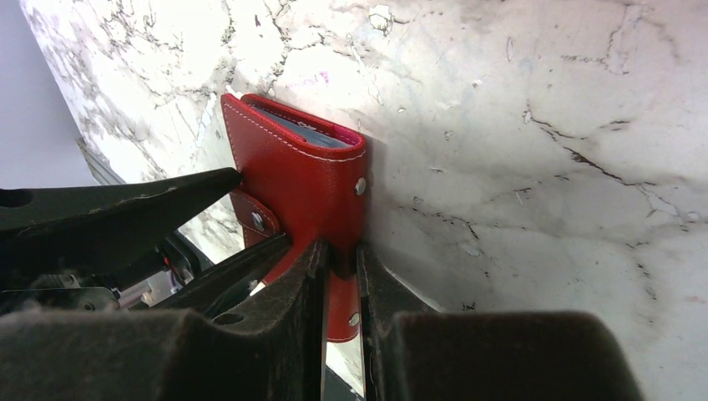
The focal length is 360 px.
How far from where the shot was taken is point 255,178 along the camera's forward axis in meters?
0.160

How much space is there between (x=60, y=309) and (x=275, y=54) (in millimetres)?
128

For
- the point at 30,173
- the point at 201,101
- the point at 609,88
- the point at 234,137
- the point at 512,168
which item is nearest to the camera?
the point at 609,88

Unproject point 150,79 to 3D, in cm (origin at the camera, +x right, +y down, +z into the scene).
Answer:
(-14.0, -8.3, 24.4)

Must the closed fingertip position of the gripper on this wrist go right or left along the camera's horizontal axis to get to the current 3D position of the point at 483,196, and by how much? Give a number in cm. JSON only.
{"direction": "right", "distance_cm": 4.2}

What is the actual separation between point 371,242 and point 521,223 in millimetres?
64

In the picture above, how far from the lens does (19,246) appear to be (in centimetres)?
11.2

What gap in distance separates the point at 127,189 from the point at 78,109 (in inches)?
17.78

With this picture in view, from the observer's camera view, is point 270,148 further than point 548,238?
Yes

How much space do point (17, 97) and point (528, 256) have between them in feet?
2.229

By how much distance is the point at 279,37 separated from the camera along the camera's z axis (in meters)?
0.134

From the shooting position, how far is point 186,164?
0.267 metres

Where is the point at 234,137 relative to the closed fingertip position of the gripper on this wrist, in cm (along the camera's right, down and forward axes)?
(-4.8, -4.7, 0.8)

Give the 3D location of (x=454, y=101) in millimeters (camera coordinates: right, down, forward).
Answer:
(26, -27, 97)

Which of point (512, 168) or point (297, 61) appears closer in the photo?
point (512, 168)

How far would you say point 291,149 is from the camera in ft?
0.428

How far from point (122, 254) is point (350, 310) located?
102mm

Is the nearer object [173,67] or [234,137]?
[234,137]

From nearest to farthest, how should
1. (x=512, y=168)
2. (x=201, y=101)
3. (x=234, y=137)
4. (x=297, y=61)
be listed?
1. (x=512, y=168)
2. (x=297, y=61)
3. (x=234, y=137)
4. (x=201, y=101)

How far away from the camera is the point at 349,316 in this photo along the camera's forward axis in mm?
169

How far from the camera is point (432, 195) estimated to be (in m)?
0.116

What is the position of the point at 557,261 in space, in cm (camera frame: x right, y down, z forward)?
(5.4, 1.6, 9.6)

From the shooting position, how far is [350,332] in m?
0.175

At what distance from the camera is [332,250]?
146 mm

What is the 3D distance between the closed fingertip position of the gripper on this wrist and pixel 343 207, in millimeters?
24

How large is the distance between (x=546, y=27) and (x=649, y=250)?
0.054 meters

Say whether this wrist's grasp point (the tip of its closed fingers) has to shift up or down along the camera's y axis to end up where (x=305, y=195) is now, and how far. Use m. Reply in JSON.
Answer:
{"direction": "up", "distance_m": 0.021}
